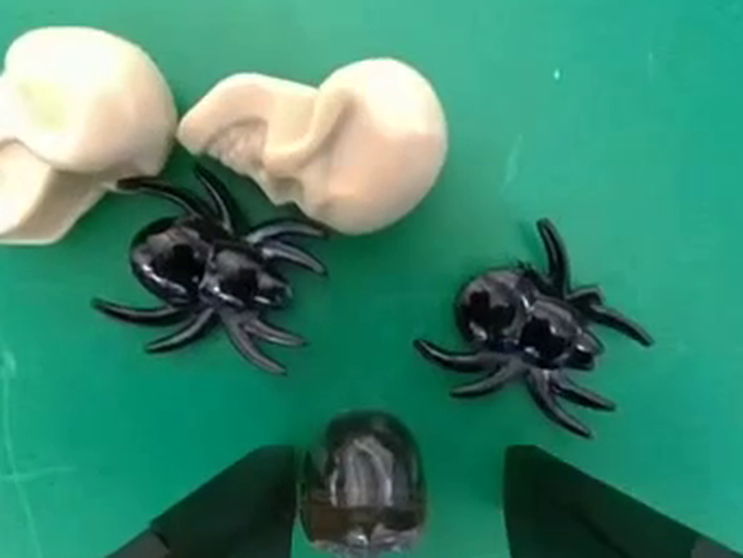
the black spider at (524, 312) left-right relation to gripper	Right
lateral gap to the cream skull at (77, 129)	4.3 cm left
